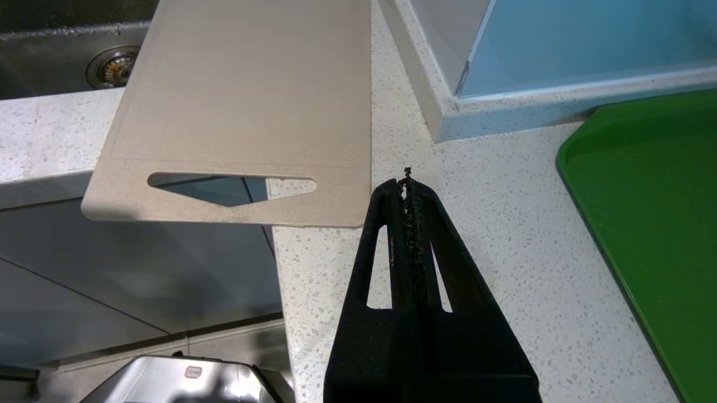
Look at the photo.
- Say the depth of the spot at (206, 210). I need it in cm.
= 35.1
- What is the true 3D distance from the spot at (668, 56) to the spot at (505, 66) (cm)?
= 20.2
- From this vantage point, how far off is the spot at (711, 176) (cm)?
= 42.4
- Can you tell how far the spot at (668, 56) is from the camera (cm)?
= 40.1
